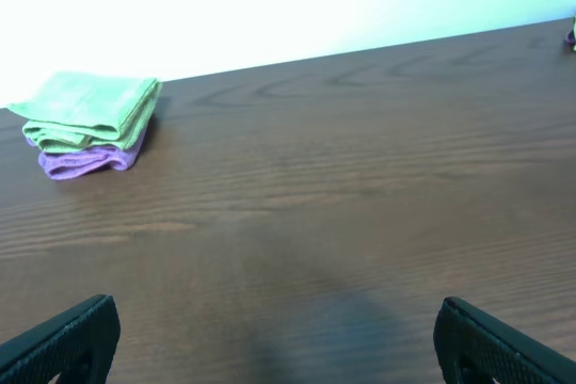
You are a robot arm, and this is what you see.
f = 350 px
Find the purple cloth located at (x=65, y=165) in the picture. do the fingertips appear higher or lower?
In the picture, the fingertips appear lower than the purple cloth located at (x=65, y=165).
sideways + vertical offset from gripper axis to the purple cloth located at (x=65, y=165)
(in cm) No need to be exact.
It's 24 centimeters left and 8 centimeters down.
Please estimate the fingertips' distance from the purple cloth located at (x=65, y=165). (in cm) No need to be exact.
My estimate: 40 centimeters.
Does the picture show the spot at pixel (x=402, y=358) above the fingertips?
No.
